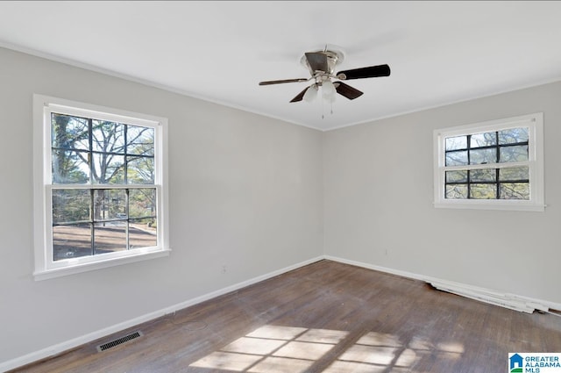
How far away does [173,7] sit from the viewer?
1.64 m

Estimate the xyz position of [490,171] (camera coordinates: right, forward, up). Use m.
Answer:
(2.77, 3.34, 0.20)

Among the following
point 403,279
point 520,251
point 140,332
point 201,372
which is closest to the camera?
point 201,372

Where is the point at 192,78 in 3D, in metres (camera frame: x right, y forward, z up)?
(-0.94, 2.71, 1.16)

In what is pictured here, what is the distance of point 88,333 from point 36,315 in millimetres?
446

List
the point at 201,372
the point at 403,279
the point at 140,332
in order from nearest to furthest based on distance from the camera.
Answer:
1. the point at 201,372
2. the point at 140,332
3. the point at 403,279

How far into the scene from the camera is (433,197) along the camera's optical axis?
374 cm

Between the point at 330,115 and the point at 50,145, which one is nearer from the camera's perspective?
the point at 50,145

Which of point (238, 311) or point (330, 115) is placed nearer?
point (238, 311)

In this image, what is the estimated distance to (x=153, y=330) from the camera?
2.55m

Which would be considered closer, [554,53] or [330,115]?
[554,53]

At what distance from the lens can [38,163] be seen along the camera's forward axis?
214 cm

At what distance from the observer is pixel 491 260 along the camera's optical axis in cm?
327

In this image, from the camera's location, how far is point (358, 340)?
2391 mm

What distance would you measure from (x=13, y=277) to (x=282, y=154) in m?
3.41

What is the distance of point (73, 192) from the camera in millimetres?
2352

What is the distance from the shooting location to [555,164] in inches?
112

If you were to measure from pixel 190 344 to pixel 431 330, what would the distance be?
2.34 m

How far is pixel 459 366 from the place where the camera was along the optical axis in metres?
2.02

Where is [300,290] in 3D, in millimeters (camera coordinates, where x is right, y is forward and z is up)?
(277, 3557, -1455)

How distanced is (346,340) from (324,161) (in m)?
3.32

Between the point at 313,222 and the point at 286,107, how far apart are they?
2.25 meters

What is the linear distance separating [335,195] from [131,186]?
11.4ft
